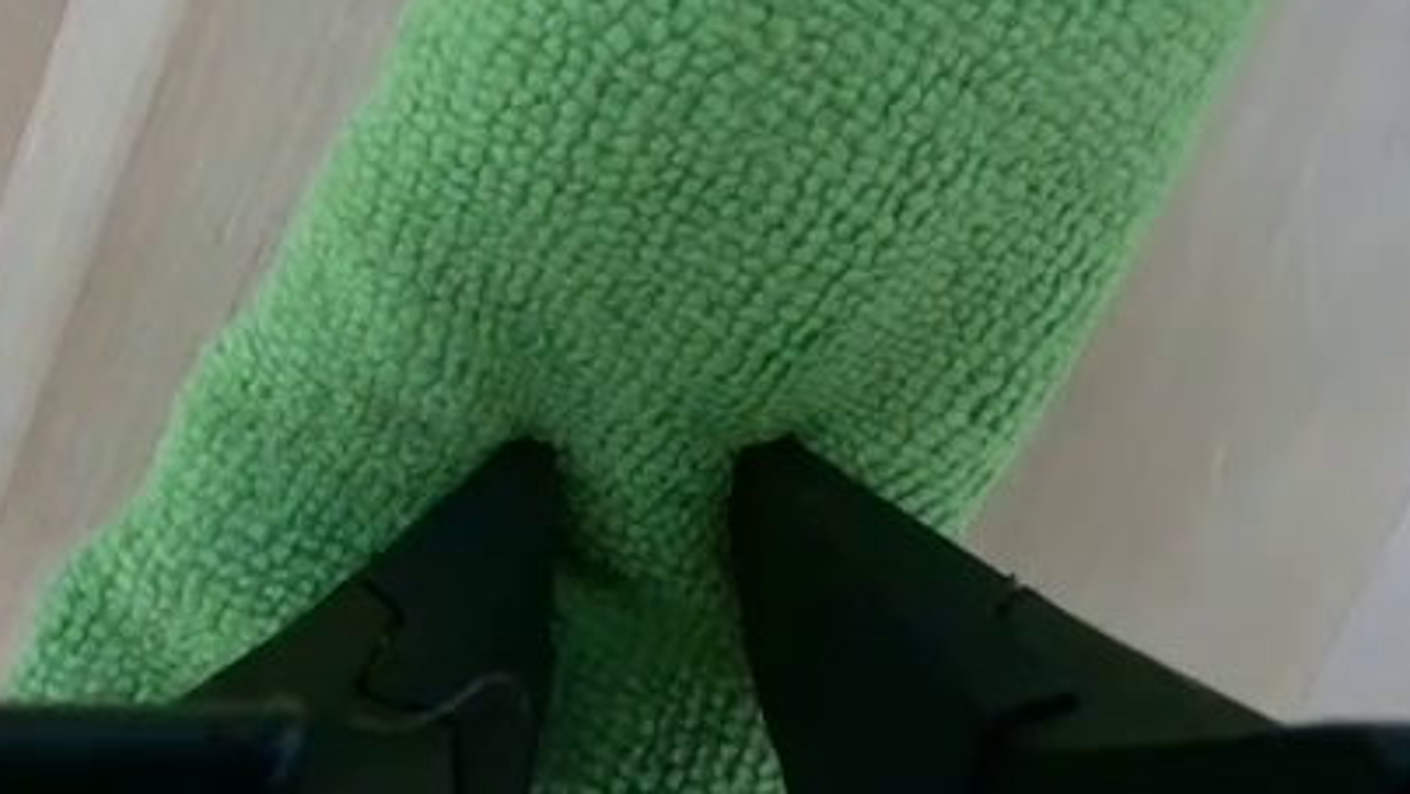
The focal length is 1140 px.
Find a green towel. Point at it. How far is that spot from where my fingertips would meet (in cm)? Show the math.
Where the fingertips would meet: pixel (653, 496), depth: about 11.0 cm
Green towel: pixel (743, 180), depth: about 9.2 cm
Ahead = object depth - fingertip depth = 9.2 - 11.0 = -1.8 cm
Right of the fingertips: about 0.6 cm
Down from the fingertips: about -2.9 cm
Straight-line distance = sqrt(ahead^2 + right^2 + down^2) = sqrt((-1.8)^2 + 0.6^2 + (-2.9)^2) = 3.5 cm
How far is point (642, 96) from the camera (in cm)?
9.1
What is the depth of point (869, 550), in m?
0.078
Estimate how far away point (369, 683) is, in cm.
6.1
